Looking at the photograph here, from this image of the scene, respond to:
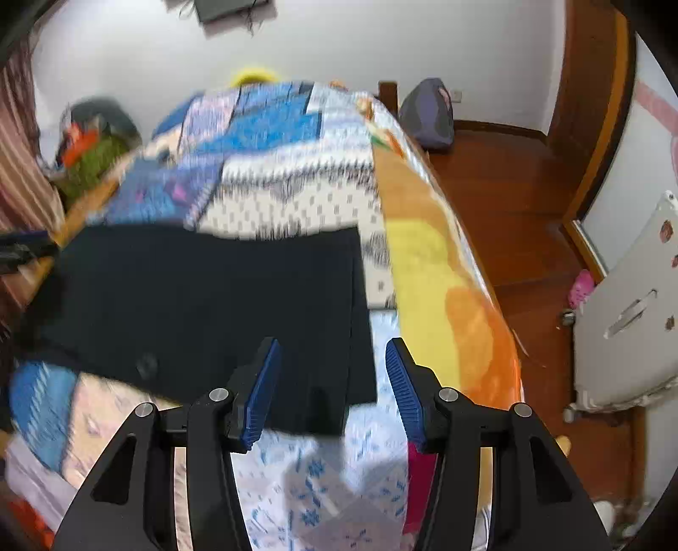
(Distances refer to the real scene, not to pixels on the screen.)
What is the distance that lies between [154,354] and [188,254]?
106mm

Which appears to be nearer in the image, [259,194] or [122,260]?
[122,260]

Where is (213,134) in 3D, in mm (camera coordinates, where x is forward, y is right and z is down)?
(550, -309, -386)

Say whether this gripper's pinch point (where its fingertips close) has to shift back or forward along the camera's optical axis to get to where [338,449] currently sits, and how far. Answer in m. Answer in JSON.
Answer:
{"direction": "forward", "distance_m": 0.023}

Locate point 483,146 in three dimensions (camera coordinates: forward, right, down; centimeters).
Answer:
(130.9, 98.1, -88.1)

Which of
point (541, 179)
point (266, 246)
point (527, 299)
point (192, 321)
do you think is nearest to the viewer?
point (192, 321)

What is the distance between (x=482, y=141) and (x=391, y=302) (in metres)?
1.771

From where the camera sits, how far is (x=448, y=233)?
289mm

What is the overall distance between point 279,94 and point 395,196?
1.734ft

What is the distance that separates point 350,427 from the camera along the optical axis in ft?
0.528

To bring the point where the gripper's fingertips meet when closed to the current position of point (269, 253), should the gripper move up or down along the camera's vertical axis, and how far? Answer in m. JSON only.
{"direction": "up", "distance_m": 0.066}

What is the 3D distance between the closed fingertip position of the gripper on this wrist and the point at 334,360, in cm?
6.3

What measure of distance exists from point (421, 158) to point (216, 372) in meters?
0.537

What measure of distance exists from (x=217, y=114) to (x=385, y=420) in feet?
2.602

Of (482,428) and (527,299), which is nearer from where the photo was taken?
(482,428)

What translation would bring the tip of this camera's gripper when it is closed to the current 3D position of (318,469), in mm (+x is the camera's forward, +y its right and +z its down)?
(16, -11, 91)

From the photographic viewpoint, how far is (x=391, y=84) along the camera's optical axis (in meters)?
0.735

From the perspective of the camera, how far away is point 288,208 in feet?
1.022

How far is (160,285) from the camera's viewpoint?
20.6cm

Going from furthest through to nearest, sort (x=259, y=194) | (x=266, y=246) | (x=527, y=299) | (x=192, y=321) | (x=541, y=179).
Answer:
(x=541, y=179) → (x=527, y=299) → (x=259, y=194) → (x=266, y=246) → (x=192, y=321)

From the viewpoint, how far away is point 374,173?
0.326m

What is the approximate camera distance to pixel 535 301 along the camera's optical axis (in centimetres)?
76.3

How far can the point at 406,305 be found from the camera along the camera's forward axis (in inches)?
8.77

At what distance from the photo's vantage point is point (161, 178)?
337 millimetres

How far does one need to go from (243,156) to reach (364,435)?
434 millimetres

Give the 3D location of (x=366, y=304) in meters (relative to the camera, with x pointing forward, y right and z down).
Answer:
(0.219, 0.029, 0.018)

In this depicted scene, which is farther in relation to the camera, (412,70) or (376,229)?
(412,70)
